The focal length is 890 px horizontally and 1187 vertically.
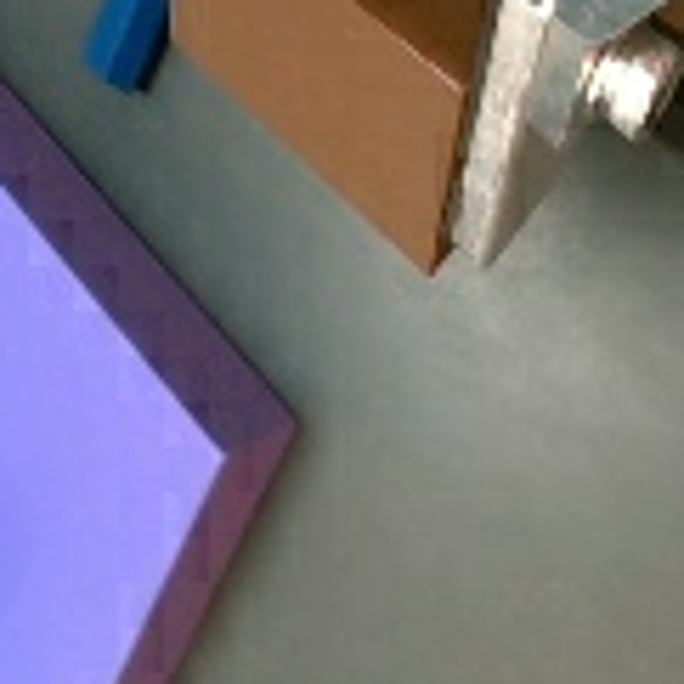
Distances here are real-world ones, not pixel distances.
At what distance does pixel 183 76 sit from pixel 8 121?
6.6cm

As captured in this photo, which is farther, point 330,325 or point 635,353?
point 330,325

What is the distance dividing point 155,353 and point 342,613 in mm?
91

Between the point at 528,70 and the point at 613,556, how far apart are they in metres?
0.176

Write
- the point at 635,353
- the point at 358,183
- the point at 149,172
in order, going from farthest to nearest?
1. the point at 149,172
2. the point at 635,353
3. the point at 358,183

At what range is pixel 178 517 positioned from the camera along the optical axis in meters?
0.257

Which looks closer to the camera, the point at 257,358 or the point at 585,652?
the point at 585,652

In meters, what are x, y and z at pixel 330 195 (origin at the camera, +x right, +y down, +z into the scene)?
(-0.004, -0.037, 0.291)

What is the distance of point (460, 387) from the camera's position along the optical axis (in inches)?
10.96

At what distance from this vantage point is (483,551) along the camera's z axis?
0.915ft

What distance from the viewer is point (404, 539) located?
0.948 feet

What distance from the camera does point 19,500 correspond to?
0.922 feet

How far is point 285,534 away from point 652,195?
5.63 inches

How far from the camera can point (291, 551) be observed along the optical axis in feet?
1.000

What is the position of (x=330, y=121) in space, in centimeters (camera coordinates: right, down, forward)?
(-0.2, -2.7, 14.5)

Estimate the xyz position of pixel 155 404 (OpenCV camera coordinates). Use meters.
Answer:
(-0.055, 0.013, 0.258)

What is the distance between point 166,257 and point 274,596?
9.7 centimetres

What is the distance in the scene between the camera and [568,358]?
26.5 centimetres

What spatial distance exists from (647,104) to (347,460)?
19.3 centimetres

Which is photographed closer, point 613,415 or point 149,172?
point 613,415

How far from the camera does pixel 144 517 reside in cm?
26.2

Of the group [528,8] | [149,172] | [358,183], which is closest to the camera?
[528,8]

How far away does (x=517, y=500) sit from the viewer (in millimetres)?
274
